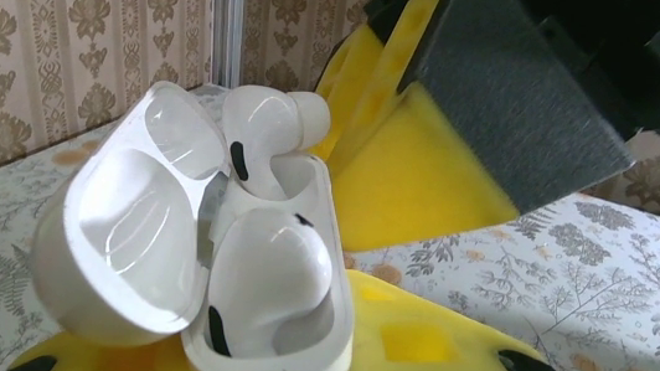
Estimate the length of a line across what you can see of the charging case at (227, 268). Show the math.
True size ≈ 3.7 cm
Edges: (64, 185), (352, 333)
Size in pixels = √((352 - 64)² + (333 - 185)²) = 324 px
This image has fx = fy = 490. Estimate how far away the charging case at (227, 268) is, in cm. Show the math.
Distance = focal length · true size / size in pixels = 490 · 3.7 / 324 = 5.6 cm
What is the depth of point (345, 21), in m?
0.78
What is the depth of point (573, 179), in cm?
9.8
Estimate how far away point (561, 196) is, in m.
0.10
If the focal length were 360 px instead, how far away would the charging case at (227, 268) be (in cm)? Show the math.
Distance = focal length · true size / size in pixels = 360 · 3.7 / 324 = 4.1 cm
